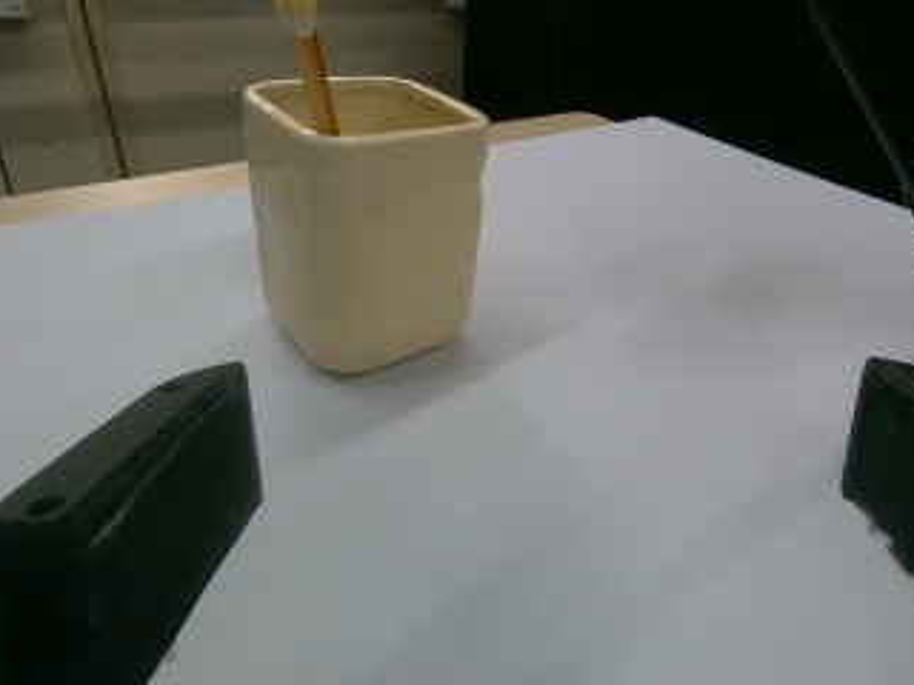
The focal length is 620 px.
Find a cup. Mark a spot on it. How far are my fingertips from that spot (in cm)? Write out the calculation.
Where the fingertips would meet: pixel (542, 383), depth ≈ 11.4 cm
Cup: pixel (367, 215), depth ≈ 23.0 cm
Ahead = object depth - fingertip depth = 23.0 - 11.4 = 11.6 cm
Right of the fingertips ≈ -5.5 cm
Down from the fingertips ≈ -5.5 cm
Distance = √(ahead² + right² + down²) = √(11.6² + (-5.5)² + (-5.5)²) = 14.0 cm
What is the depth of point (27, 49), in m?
1.12
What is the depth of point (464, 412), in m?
0.27
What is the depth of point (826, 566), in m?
0.22
